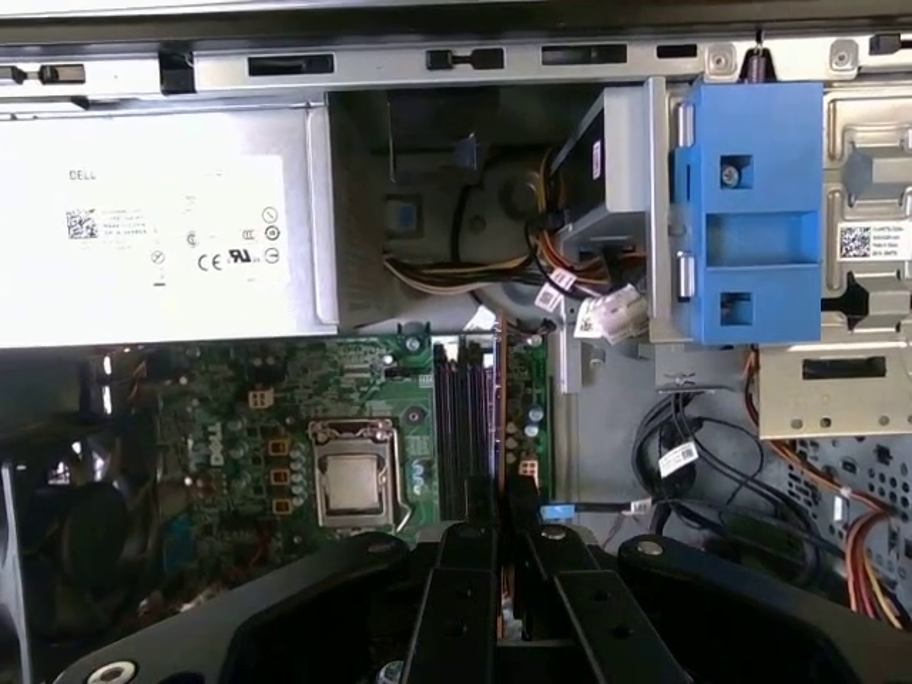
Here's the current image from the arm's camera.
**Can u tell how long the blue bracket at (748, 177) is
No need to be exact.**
8cm

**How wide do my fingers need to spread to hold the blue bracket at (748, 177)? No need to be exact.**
4cm

